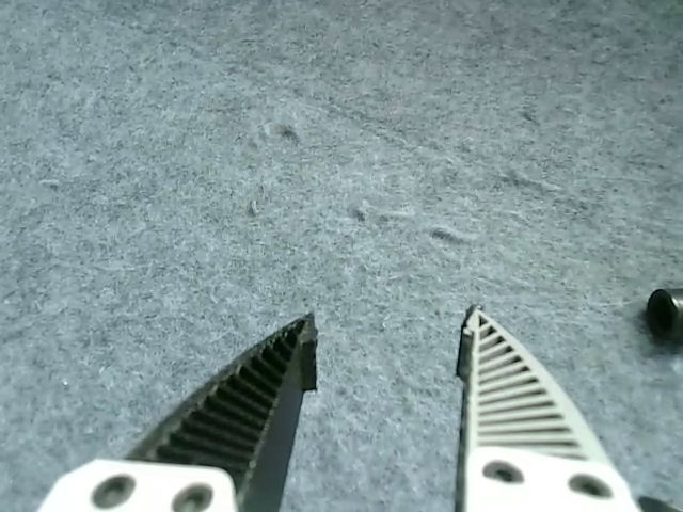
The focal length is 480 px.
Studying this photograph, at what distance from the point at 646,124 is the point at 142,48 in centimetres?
24.7

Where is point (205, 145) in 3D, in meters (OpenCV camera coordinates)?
(-0.063, -0.051, 0.224)

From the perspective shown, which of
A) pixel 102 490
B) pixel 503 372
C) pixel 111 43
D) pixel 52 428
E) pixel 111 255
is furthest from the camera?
pixel 111 43

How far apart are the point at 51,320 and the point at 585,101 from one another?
248 mm

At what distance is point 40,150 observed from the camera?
0.744 ft

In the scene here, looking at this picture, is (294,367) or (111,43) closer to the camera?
(294,367)

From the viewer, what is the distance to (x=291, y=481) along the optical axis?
0.162 metres

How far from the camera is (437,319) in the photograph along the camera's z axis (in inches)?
7.20

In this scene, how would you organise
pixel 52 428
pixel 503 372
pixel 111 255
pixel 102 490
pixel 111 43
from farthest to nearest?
pixel 111 43
pixel 111 255
pixel 52 428
pixel 503 372
pixel 102 490

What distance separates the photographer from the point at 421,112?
225mm

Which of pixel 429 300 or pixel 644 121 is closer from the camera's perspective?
pixel 429 300

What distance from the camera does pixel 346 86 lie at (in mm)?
234

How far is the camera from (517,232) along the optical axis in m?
0.196

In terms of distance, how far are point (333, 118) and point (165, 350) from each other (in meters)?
0.126

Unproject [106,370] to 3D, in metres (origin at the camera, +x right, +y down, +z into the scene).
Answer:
(-0.088, 0.043, 0.182)

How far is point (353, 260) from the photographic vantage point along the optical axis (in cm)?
19.5

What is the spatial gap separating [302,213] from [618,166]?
0.448 feet

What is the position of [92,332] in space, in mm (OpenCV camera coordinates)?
(-97, 30, 188)

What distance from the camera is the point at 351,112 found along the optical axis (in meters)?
0.227

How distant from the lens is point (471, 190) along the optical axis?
0.206 meters

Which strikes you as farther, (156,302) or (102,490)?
(156,302)

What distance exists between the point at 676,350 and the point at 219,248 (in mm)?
178

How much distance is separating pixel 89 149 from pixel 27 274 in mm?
64
